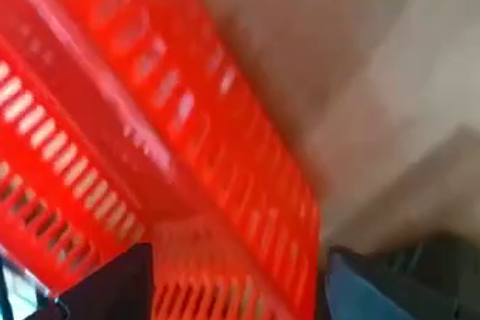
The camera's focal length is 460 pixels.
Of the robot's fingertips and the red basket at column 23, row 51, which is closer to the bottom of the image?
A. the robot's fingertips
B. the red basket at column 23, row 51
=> A. the robot's fingertips
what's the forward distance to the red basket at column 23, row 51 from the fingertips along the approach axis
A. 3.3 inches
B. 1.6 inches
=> A. 3.3 inches
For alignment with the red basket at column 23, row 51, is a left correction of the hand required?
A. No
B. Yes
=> B. Yes
